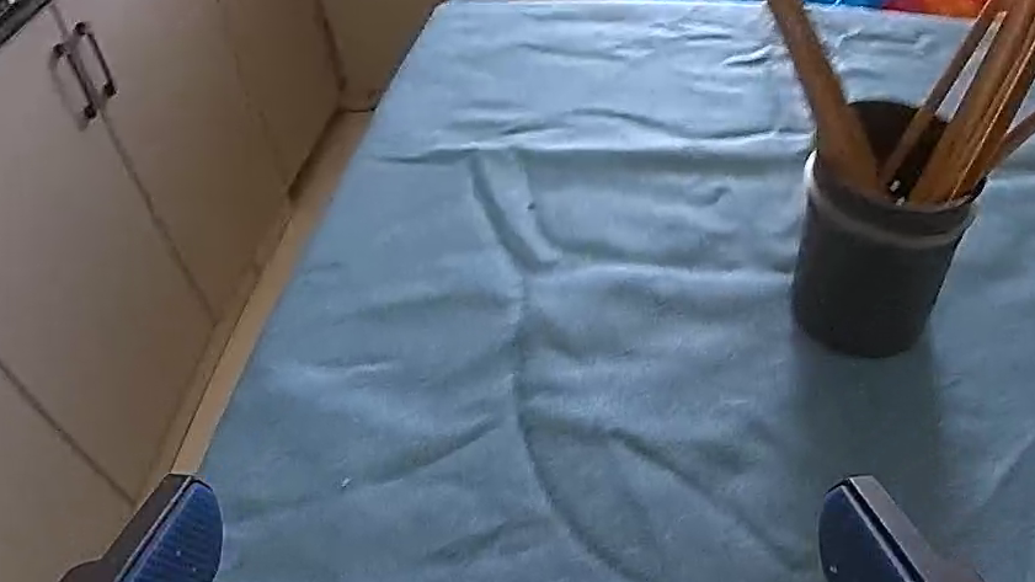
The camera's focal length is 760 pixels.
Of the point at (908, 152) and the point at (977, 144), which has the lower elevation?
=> The point at (908, 152) is lower.
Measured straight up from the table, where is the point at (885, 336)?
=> It's 1.6 centimetres up.
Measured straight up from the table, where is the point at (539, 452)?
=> Its height is 0.0 centimetres.
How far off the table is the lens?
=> The camera is at 29.2 centimetres.
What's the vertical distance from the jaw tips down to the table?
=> The tips are 17.5 centimetres up.
